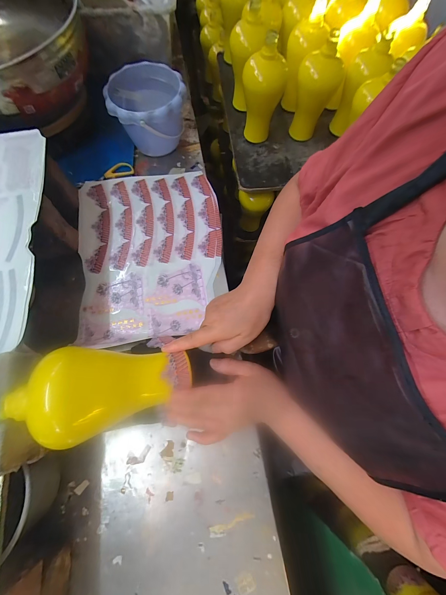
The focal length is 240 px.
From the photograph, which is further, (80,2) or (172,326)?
(80,2)

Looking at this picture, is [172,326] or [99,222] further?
[99,222]

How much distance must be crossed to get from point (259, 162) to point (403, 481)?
2.286ft

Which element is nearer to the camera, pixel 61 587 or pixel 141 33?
pixel 61 587

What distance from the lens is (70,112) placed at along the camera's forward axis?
0.468 m

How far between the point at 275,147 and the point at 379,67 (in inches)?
10.58

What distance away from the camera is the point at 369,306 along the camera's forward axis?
0.216m

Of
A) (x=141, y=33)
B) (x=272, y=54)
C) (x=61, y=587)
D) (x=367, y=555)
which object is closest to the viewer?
(x=61, y=587)

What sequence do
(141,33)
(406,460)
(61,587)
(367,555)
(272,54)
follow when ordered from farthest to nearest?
(141,33) > (272,54) > (367,555) > (61,587) > (406,460)

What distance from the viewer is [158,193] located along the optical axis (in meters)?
0.522

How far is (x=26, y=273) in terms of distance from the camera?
0.320 metres

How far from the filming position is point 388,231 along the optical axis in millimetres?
210

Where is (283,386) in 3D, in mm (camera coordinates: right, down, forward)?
(81, 120, 320)

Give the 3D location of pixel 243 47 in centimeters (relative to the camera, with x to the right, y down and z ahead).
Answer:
(4.9, -60.5, 57.7)

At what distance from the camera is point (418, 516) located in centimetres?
24.6

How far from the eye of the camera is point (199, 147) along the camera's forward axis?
56.8 centimetres

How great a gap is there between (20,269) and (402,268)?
0.440 meters

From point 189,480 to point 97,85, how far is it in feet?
2.765

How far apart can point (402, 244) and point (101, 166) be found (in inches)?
23.28

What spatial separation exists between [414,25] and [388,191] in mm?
748

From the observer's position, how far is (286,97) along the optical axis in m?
0.646

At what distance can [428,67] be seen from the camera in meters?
0.180

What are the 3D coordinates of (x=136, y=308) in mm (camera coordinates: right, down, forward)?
(-159, 21, 439)
